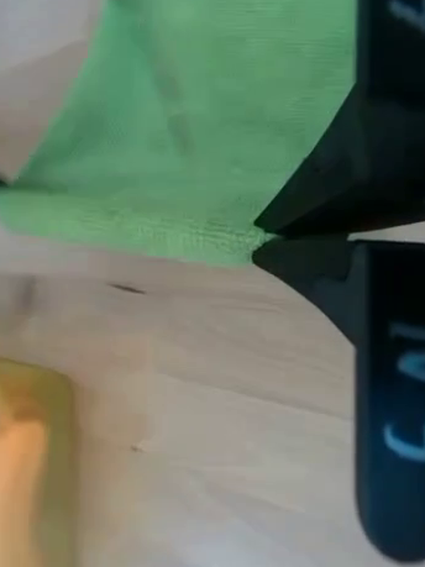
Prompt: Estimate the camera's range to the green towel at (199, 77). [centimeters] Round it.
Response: 18 cm

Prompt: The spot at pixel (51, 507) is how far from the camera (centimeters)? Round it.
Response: 24 cm

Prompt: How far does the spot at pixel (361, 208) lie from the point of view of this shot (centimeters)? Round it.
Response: 7 cm

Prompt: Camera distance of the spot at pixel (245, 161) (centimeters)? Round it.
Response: 17 cm

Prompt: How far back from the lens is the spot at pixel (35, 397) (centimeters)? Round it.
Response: 23 cm

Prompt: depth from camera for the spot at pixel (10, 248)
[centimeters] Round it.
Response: 28 cm

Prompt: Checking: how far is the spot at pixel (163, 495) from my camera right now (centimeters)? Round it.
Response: 21 cm

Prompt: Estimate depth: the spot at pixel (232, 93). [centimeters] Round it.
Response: 17 cm

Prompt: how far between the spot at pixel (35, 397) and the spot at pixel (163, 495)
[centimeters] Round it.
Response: 9 cm

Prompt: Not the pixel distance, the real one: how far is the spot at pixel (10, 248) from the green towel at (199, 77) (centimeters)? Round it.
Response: 18 cm

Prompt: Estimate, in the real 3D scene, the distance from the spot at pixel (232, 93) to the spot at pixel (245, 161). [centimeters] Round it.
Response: 3 cm

